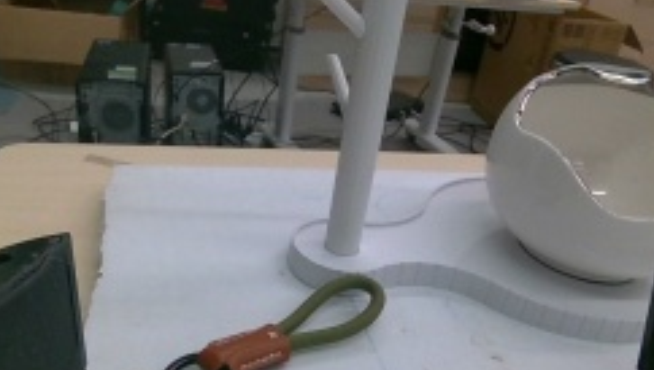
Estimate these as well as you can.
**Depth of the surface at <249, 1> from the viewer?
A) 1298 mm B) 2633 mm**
B) 2633 mm

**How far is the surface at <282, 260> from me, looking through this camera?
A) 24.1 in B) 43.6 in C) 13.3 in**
C) 13.3 in

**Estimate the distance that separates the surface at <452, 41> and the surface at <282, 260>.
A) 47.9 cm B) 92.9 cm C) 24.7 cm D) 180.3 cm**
D) 180.3 cm

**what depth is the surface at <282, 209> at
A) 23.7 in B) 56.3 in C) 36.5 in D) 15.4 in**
D) 15.4 in

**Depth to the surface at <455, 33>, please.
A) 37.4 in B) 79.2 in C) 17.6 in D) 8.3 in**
B) 79.2 in

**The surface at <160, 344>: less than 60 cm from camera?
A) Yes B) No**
A) Yes

